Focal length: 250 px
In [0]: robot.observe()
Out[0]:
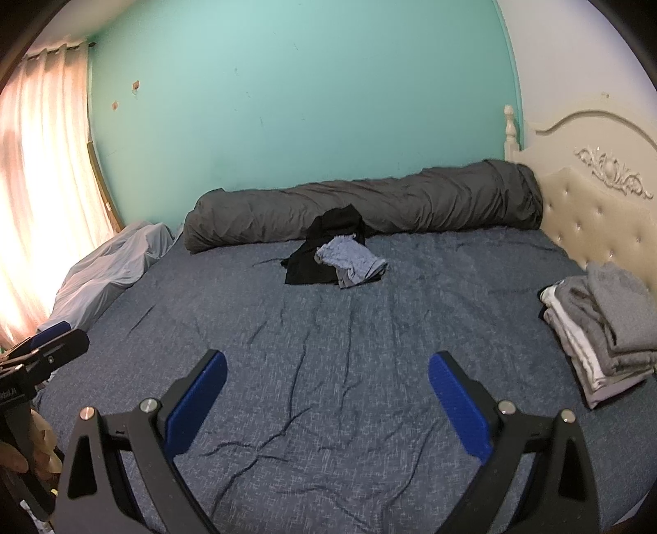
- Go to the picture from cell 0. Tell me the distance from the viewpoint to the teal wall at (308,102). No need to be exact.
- 967 mm
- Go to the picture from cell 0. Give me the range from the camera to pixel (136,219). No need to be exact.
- 1482 mm
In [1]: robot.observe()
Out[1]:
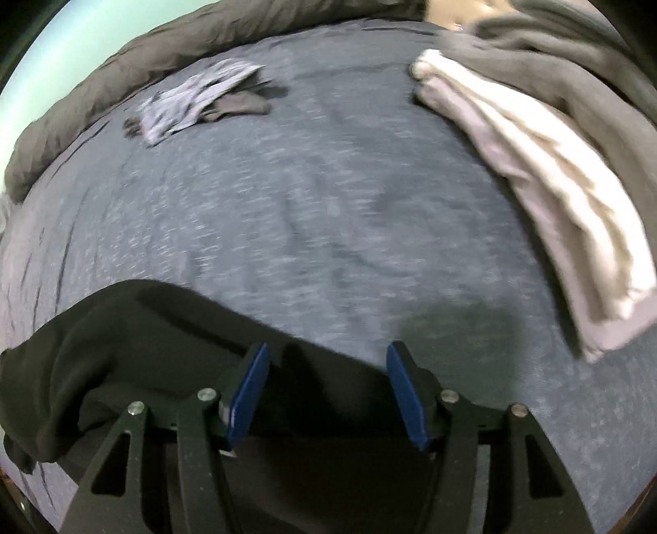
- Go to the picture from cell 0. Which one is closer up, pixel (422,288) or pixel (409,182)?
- Pixel (422,288)
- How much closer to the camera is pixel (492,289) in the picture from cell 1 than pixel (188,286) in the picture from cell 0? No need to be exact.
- 796 mm
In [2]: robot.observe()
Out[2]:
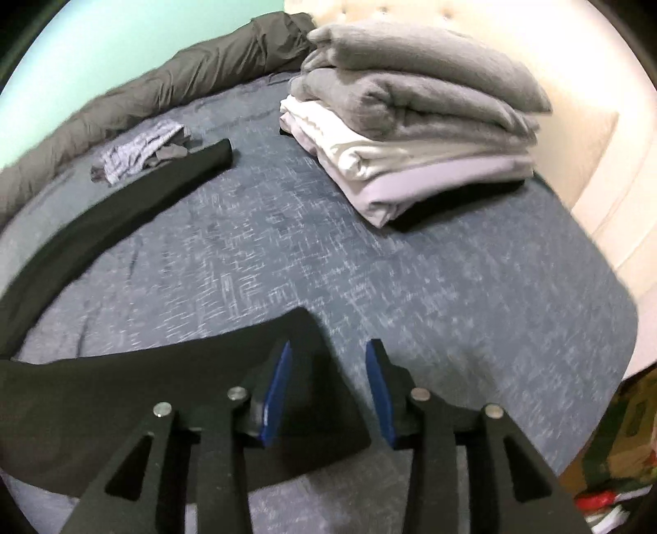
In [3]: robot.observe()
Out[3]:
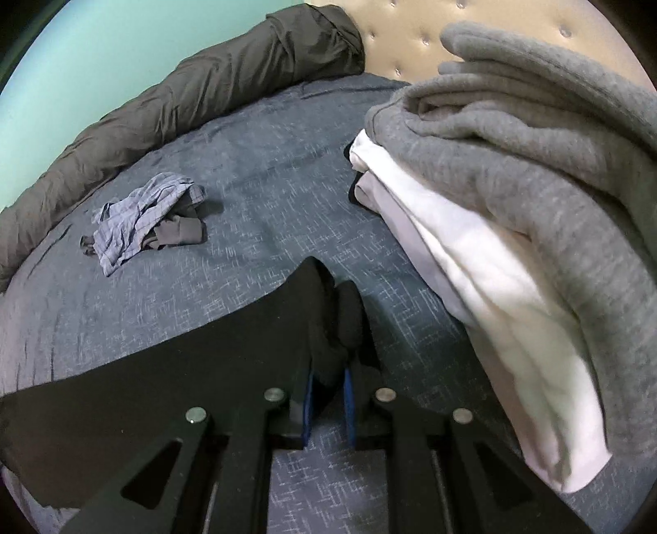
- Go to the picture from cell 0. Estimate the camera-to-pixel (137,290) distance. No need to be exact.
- 974 mm
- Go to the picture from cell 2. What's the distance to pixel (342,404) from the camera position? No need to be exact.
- 148 mm
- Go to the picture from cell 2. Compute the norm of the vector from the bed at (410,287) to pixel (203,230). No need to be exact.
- 232 mm
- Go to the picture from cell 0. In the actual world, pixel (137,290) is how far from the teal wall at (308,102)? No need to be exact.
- 1216 mm
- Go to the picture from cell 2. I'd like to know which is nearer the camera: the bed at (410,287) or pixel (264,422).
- Pixel (264,422)
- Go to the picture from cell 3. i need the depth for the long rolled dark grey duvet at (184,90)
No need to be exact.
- 443 mm
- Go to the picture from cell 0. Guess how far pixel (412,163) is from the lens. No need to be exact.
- 1063 mm
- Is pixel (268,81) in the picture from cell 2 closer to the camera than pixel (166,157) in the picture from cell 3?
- No
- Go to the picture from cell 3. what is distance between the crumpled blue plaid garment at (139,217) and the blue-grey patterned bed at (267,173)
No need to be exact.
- 203 mm
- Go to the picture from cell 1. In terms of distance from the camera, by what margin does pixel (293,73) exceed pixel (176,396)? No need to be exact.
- 158 mm
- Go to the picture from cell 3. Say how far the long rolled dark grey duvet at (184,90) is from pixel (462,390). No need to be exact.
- 810 mm
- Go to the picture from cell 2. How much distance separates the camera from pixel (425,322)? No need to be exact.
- 180 mm
